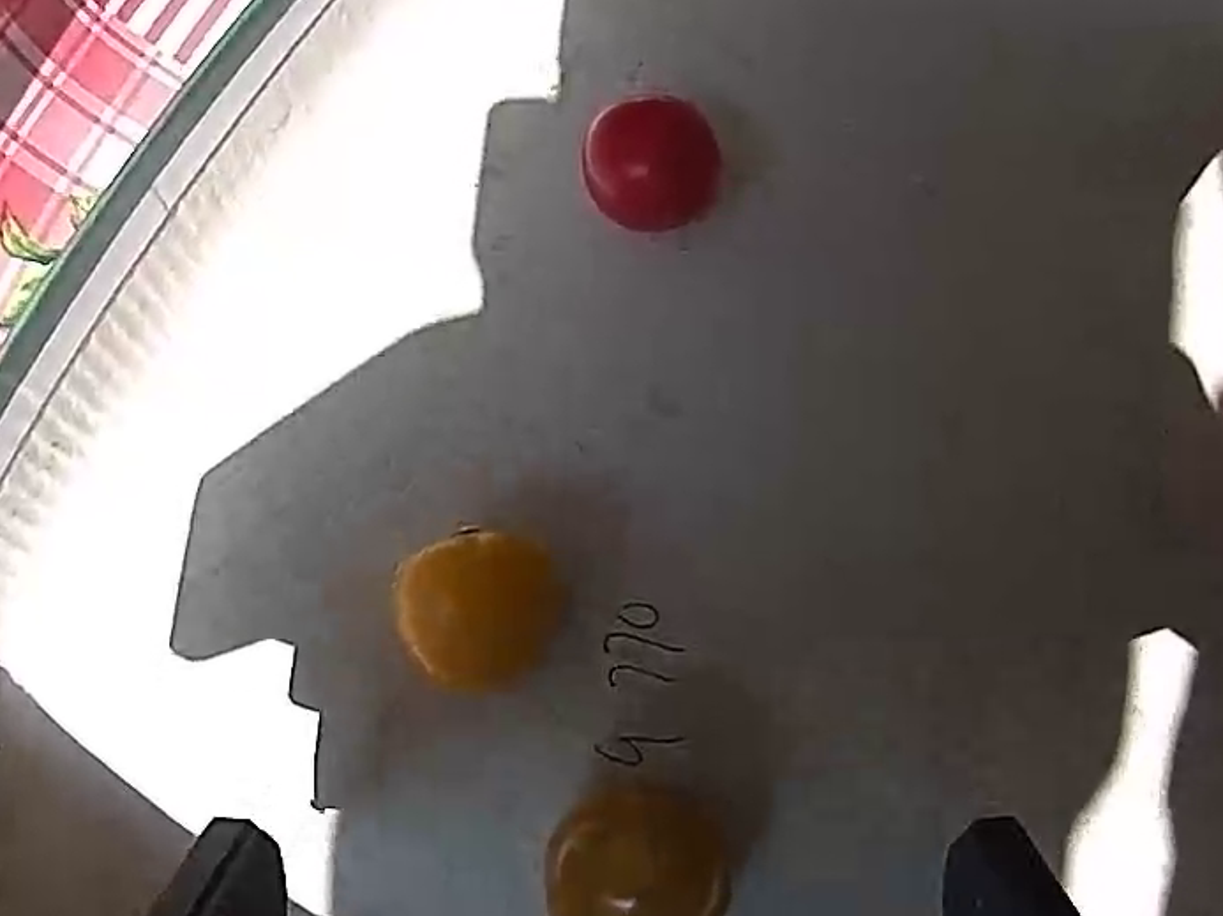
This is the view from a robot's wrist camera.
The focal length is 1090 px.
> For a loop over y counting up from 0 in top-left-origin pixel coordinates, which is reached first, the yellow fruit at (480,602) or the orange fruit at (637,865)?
The yellow fruit.
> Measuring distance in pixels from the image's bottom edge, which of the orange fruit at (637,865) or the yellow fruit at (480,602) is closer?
The orange fruit.
